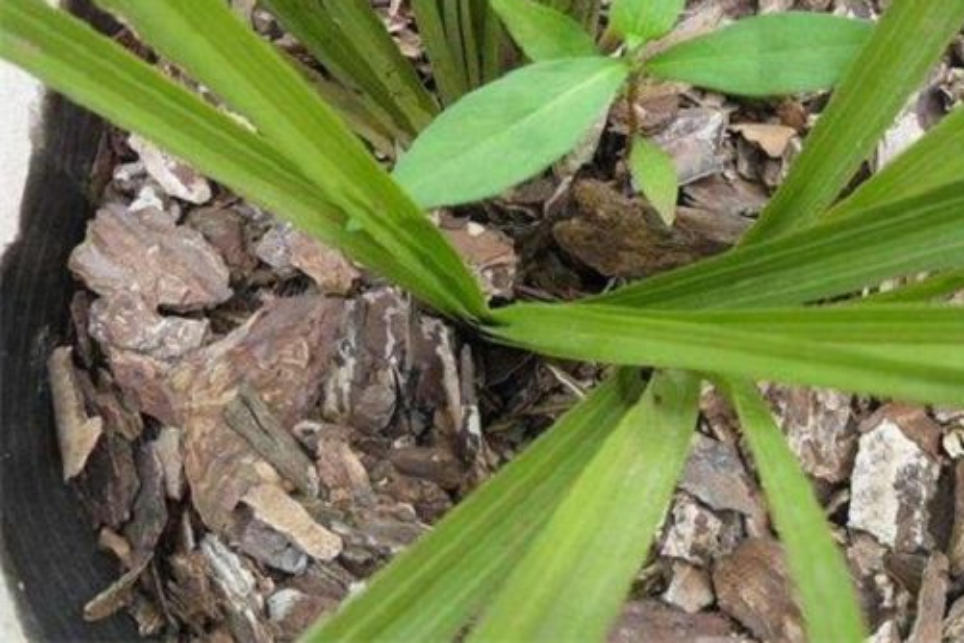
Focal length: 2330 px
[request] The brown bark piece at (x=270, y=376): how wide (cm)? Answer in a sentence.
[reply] The true width of the brown bark piece at (x=270, y=376) is 3.2 cm.
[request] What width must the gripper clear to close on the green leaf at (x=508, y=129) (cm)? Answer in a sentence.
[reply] The green leaf at (x=508, y=129) is roughly 2.1 cm across.
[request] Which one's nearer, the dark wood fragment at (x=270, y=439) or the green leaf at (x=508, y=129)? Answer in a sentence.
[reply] Of the dark wood fragment at (x=270, y=439) and the green leaf at (x=508, y=129), the camera is closer to the green leaf.
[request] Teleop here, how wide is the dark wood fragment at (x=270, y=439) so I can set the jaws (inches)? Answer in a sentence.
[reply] The span of the dark wood fragment at (x=270, y=439) from edge to edge is 0.4 in.
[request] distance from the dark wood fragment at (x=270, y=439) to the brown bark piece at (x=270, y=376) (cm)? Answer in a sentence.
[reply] The real-world distance between the dark wood fragment at (x=270, y=439) and the brown bark piece at (x=270, y=376) is approximately 1.7 cm.
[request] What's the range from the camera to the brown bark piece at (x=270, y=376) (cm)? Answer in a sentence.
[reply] The brown bark piece at (x=270, y=376) is at a depth of 59.8 cm.
